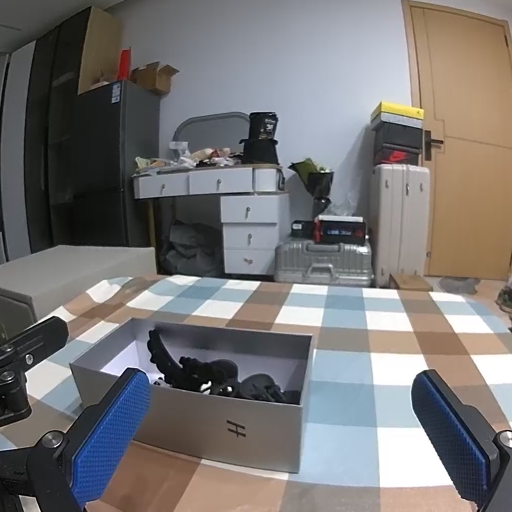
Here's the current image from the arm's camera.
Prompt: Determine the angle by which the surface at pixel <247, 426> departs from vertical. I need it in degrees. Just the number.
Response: 1

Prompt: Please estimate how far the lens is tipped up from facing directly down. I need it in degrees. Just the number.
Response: 77

